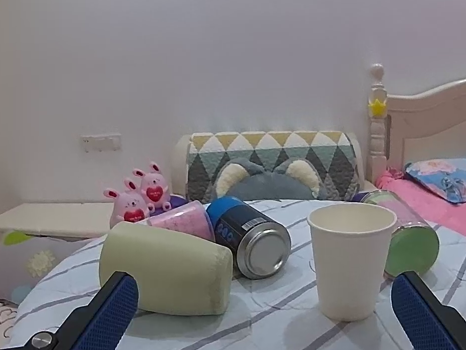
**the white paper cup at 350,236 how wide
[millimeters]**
about 57 millimetres

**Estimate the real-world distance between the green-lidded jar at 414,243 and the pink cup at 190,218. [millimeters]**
about 248 millimetres

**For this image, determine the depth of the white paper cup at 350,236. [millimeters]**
about 209 millimetres

